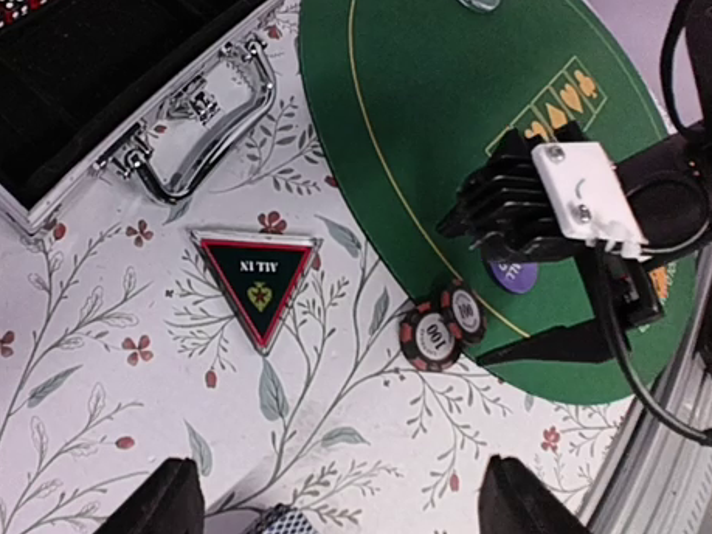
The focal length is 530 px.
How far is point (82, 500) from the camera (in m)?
0.183
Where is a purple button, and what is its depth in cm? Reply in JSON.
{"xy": [518, 281], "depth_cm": 33.1}
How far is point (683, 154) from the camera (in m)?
0.209
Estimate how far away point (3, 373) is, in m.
0.186
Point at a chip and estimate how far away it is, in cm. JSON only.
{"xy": [428, 343], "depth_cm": 28.1}
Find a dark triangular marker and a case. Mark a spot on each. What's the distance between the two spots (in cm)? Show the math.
Dark triangular marker: at (259, 269), depth ≈ 25.5 cm
Case: at (53, 100), depth ≈ 21.6 cm
Offset across the image ≈ 12.2 cm
Depth offset = 25.5 - 21.6 = 3.9 cm
Straight-line distance = sqrt(offset across the image^2 + depth offset^2) = sqrt(12.2^2 + 3.9^2) = 12.8 cm
